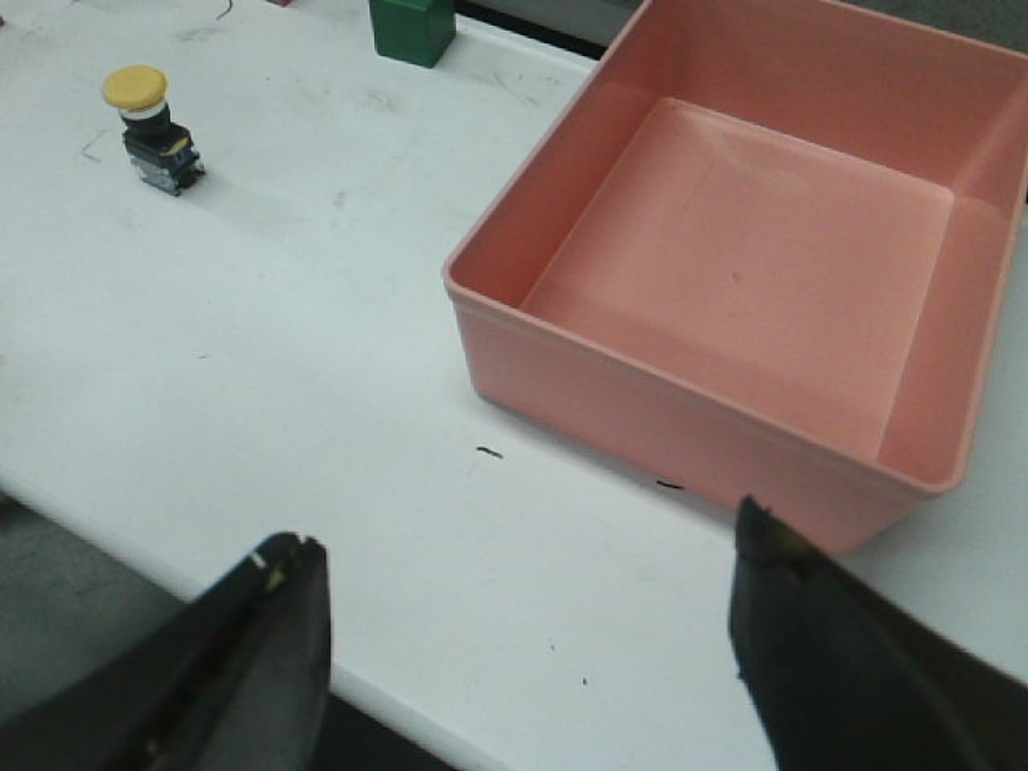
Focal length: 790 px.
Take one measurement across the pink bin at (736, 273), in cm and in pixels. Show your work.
Physical size ≈ 23.7 cm
Edges: (508, 184), (996, 322)
Size in the image = sqrt((996 - 508)^2 + (322 - 184)^2) = 507 px
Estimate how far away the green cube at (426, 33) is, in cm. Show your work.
Physical size ≈ 6.3 cm
Edges: (375, 33), (455, 33)
Size in the image = 455 - 375 = 80 px
Distance = focal length * physical size / size in the image = 790 * 6.3 / 80 = 62.2 cm
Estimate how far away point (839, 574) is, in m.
0.09
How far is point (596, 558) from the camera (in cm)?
39.9
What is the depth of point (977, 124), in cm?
50.6
